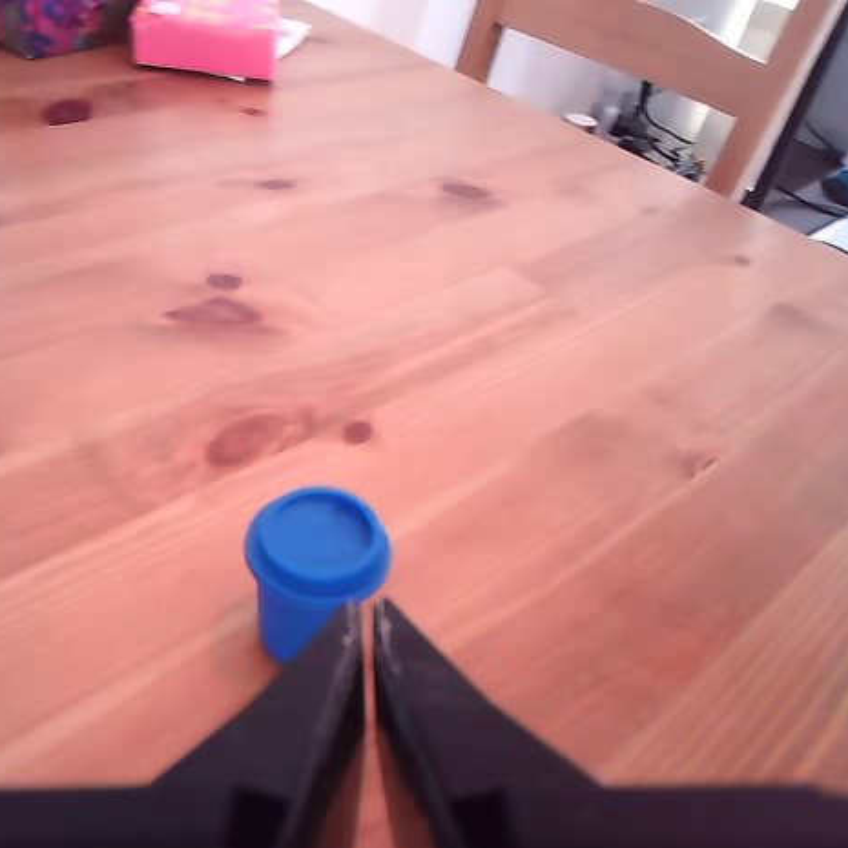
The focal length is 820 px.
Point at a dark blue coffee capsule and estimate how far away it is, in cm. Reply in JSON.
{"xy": [316, 568], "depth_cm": 19.5}
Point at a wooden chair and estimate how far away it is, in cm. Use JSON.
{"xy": [655, 50], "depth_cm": 74.4}
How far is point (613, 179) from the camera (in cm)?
52.0
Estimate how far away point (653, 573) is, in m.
0.266
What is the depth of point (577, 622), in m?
0.247
